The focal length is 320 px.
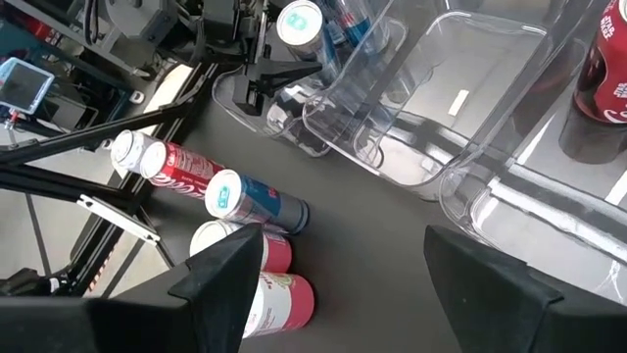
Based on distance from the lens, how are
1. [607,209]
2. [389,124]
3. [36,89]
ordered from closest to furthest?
[607,209]
[389,124]
[36,89]

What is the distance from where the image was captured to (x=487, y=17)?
1.258 feet

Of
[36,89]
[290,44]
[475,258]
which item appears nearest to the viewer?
[475,258]

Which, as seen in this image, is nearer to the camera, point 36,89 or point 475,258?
point 475,258

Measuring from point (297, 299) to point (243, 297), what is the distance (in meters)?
0.29

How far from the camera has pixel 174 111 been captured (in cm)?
60.7

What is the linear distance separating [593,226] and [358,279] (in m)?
0.23

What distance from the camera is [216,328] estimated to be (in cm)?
6.8

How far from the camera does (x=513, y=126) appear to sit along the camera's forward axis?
0.34 metres

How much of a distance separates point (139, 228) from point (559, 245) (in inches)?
24.50

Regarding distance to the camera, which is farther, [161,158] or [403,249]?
[161,158]

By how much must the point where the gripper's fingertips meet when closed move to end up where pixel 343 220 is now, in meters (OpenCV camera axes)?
(0.027, 0.035, 0.301)

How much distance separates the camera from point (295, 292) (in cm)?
36.0

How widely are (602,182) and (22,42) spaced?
3.15 meters

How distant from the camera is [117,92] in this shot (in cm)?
256.7

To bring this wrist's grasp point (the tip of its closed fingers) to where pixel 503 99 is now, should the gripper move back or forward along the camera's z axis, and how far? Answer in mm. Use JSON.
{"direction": "forward", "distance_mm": 165}

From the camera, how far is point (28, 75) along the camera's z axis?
1957 mm

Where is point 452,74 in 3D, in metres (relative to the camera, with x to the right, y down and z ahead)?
(0.171, -0.129, 0.391)

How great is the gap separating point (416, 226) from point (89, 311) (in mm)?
358

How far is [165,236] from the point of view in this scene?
0.58 metres

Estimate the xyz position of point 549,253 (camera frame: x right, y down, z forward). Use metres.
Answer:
(0.218, 0.069, 0.292)

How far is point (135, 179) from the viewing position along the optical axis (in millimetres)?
656

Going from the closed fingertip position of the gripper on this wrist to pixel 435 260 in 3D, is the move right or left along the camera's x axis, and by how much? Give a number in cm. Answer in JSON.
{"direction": "right", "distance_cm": 2.7}

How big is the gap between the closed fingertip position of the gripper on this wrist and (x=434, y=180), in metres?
0.18

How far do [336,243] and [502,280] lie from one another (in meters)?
0.34

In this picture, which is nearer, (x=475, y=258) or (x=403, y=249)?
(x=475, y=258)

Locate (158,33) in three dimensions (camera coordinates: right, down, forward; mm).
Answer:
(-170, -158, 345)
